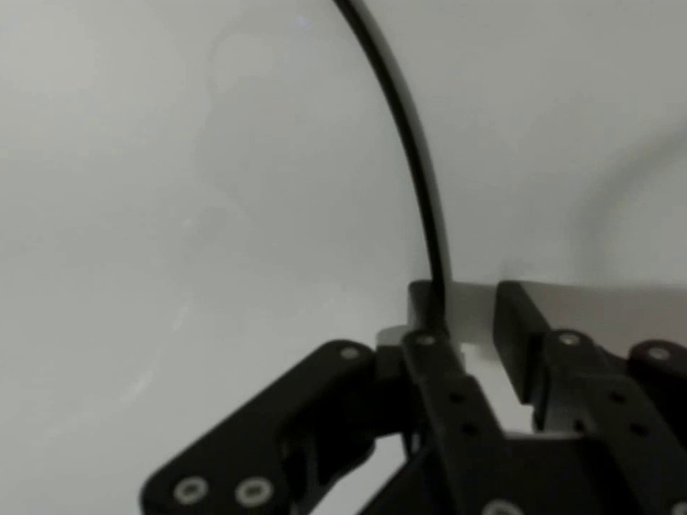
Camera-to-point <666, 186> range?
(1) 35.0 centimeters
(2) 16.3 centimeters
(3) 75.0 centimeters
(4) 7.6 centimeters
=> 2
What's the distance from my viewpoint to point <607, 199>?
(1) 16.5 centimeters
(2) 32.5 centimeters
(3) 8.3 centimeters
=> 1
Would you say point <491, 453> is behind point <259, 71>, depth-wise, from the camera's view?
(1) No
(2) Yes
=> 1
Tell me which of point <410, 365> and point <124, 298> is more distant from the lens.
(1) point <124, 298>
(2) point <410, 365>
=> 1
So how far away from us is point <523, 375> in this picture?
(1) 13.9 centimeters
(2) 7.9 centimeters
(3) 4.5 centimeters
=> 1
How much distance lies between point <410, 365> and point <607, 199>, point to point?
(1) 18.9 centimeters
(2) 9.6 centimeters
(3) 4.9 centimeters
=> 2
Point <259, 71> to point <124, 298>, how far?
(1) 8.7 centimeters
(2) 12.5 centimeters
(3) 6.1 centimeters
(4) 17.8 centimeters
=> 1
